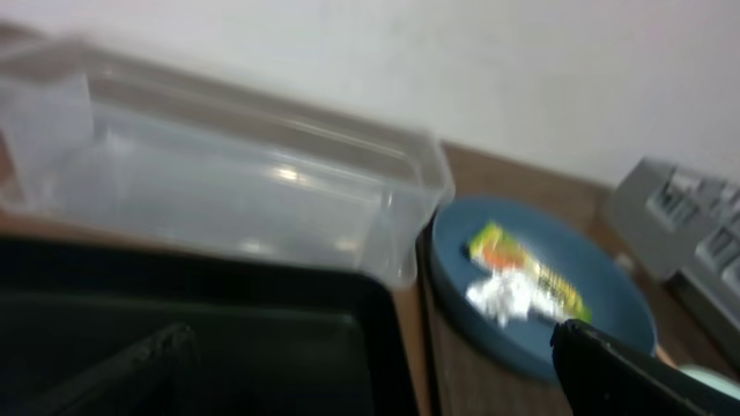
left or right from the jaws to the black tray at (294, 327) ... left
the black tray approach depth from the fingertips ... 0.129 meters
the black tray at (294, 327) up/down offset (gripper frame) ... 0.119 meters down
